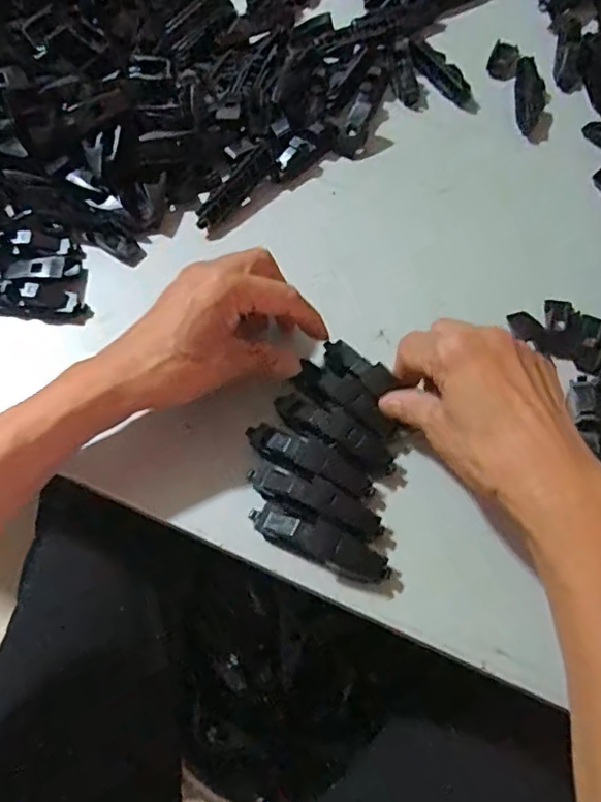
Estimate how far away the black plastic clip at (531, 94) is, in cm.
48.5
